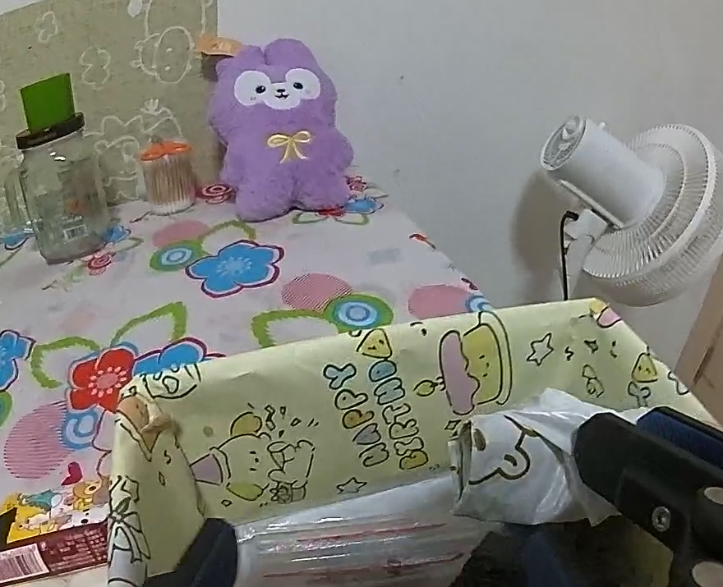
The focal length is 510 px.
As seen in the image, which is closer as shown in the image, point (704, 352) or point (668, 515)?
point (668, 515)

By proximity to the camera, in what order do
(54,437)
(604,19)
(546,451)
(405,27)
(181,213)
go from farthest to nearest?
(604,19) → (405,27) → (181,213) → (54,437) → (546,451)

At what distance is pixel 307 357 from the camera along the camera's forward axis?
0.169 meters

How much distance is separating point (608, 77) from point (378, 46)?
39.2cm

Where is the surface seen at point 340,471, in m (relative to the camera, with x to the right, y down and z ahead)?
(-0.009, 0.071, 0.195)

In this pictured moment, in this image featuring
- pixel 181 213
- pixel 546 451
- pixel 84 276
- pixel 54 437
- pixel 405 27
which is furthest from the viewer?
pixel 405 27

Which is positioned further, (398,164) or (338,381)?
(398,164)

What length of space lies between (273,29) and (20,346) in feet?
1.439

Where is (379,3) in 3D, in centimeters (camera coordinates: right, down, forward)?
(1.9, -37.1, 56.4)

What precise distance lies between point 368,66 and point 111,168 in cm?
33.9

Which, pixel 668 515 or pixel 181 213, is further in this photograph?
pixel 181 213

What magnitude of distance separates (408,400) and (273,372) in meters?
0.056

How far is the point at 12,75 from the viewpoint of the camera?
17.73 inches

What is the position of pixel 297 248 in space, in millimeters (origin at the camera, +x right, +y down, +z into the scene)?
(-56, -41, 450)

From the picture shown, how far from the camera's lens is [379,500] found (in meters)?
0.207

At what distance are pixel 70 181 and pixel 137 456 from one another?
1.288 ft

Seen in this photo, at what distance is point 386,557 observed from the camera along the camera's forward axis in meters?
0.180

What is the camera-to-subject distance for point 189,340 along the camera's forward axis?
1.106ft

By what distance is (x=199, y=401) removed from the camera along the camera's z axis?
16.2 centimetres

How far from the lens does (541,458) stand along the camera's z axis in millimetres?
114

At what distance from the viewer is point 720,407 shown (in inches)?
39.68

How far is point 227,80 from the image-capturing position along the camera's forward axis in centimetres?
50.2

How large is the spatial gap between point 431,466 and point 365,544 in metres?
0.046
